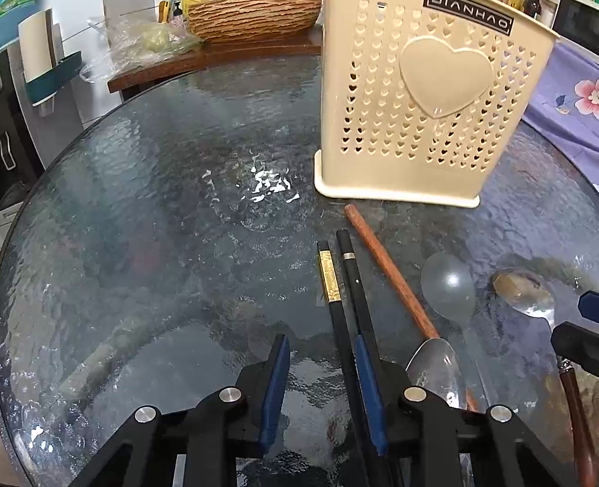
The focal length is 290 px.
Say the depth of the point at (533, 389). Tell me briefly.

About 10.7 cm from the camera.

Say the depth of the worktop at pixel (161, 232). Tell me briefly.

About 18.6 cm from the camera.

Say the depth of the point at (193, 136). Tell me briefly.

About 27.5 cm from the camera.

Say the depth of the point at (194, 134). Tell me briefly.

About 27.8 cm from the camera.

